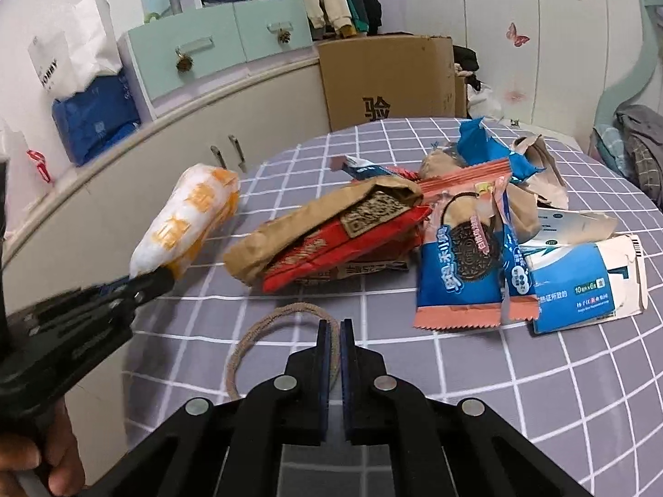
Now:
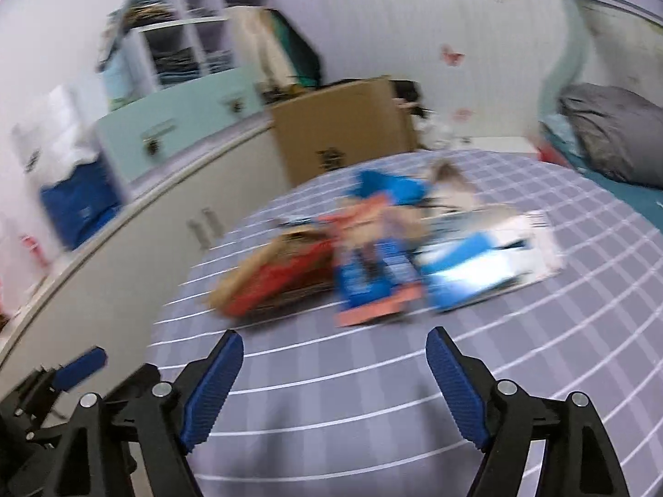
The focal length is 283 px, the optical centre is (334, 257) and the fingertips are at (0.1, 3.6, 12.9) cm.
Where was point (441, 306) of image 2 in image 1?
[540, 326]
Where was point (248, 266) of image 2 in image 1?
[302, 219]
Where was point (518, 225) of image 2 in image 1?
[623, 248]
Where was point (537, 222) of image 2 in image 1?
[635, 247]
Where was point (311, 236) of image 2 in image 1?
[397, 195]
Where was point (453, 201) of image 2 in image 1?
[541, 191]
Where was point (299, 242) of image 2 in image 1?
[380, 201]
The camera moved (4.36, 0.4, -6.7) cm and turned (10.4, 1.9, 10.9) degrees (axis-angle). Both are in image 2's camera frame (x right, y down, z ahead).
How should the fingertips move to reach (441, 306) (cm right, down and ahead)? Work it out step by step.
Match in image 1: (540, 326)
Lens distortion: too large to triangulate
Depth ≈ 18.6 cm
Right of the camera ≈ 7.5 cm
Down from the camera ≈ 3.4 cm
Offset = (right, down, depth) − fingertips = (7.5, 3.4, 18.6) − (0.1, 3.6, 12.9) = (7.4, -0.2, 5.7) cm
Between the fingers? no
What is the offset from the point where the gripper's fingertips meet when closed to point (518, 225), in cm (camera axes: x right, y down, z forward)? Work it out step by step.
Match in image 1: (623, 248)
Lens distortion: too large to triangulate
Depth ≈ 19.3 cm
Right of the camera ≈ 14.8 cm
Down from the camera ≈ -2.6 cm
Offset = (right, down, depth) − fingertips = (14.8, -2.6, 19.3) − (0.1, 3.6, 12.9) = (14.7, -6.2, 6.4) cm
Between the fingers? no
